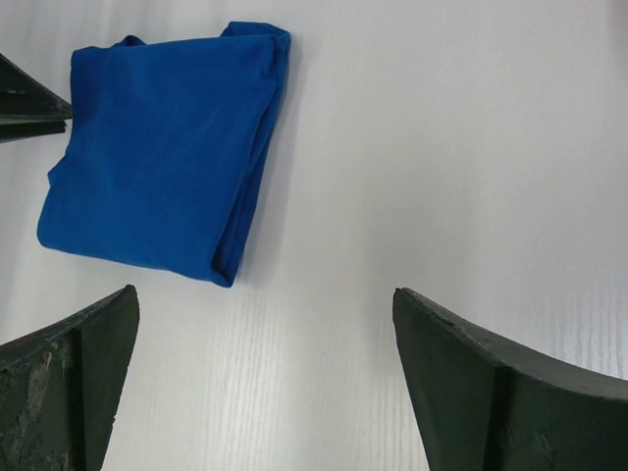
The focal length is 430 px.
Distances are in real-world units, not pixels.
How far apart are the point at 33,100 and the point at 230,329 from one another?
0.272m

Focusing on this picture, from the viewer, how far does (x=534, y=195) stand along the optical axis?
268 mm

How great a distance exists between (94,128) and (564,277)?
40.9cm

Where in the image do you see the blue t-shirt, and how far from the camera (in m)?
(154,146), 0.371 m

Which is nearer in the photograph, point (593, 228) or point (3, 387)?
point (3, 387)

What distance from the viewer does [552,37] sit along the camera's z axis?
0.924ft

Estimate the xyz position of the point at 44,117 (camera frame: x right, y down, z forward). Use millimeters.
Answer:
(-247, -109, 367)

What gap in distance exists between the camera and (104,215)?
383 mm

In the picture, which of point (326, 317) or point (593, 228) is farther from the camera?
point (326, 317)

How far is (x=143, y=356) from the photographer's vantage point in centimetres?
35.6

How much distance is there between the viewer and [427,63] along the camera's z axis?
31.0cm

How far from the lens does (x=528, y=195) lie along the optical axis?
26.9 centimetres

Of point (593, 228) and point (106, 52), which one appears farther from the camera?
point (106, 52)

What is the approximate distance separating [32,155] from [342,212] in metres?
0.397

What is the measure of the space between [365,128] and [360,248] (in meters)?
0.090

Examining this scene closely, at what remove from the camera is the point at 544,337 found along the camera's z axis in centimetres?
25.2

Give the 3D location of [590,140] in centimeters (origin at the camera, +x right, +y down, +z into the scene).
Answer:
(16.2, -5.6, 26.3)

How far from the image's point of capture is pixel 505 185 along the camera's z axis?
0.275 metres
